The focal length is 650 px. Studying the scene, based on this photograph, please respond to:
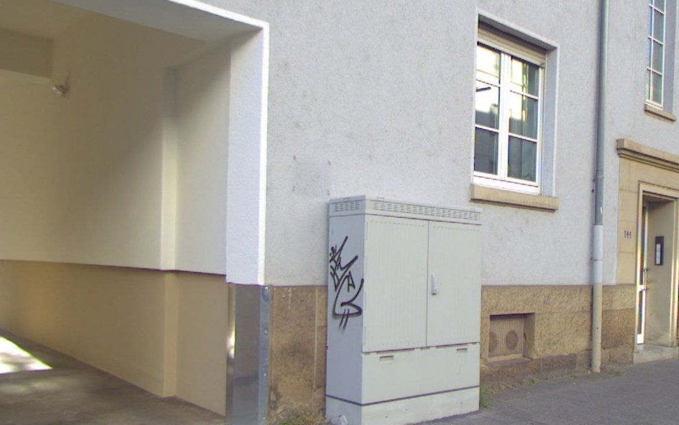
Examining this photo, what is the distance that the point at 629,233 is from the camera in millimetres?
8545

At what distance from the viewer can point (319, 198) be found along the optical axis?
5.57 metres

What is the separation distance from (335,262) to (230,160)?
1.17 meters

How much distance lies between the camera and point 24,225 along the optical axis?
10785 mm

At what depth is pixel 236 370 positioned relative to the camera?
5225mm

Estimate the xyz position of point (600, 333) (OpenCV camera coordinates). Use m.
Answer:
(3.31, 1.46, 7.79)

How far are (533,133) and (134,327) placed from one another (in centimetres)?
498

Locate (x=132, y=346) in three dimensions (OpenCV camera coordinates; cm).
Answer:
(-220, 140, 722)

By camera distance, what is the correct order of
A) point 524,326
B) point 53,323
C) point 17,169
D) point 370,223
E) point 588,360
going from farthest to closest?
point 17,169
point 53,323
point 588,360
point 524,326
point 370,223

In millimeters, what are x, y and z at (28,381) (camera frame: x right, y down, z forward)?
(-3196, 1696, 7036)

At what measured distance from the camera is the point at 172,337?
6527mm

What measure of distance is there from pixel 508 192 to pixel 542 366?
80.8 inches

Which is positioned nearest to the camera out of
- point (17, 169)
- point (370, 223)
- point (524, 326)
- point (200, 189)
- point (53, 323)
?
point (370, 223)

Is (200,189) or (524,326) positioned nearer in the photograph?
(200,189)

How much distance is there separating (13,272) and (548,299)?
29.6ft

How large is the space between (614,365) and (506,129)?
134 inches

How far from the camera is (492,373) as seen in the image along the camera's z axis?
22.0 ft

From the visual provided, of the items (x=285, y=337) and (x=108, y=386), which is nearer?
(x=285, y=337)

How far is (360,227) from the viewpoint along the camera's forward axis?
524cm

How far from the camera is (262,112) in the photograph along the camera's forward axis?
5.27 meters

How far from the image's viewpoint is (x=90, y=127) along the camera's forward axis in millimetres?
8295

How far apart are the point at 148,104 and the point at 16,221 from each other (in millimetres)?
5616

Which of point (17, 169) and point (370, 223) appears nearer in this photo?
point (370, 223)
